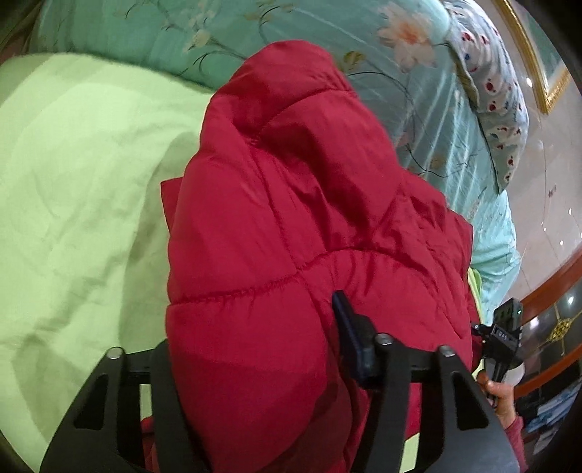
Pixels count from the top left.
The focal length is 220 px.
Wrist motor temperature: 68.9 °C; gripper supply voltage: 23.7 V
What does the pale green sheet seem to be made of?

Thin woven fabric

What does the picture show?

A puffy red quilted item, possibly a jacket, is held up in front of a pale green sheet and teal floral bedding, with black gripper parts at the bottom and a hand with another gripper at the right.

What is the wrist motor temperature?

68.9 °C

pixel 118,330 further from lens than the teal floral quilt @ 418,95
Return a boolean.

False

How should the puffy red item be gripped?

Pinch a fold gently, without snagging.

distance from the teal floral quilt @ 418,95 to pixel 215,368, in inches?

Approx. 15.0 inches

